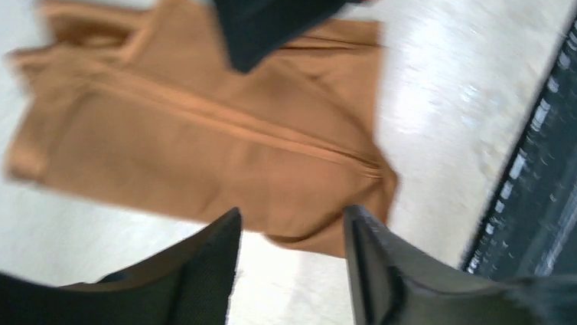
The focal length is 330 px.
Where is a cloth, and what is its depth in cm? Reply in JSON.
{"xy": [160, 133], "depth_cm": 23.5}
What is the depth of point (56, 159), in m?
0.212
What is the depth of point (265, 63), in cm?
23.1
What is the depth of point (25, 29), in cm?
22.5
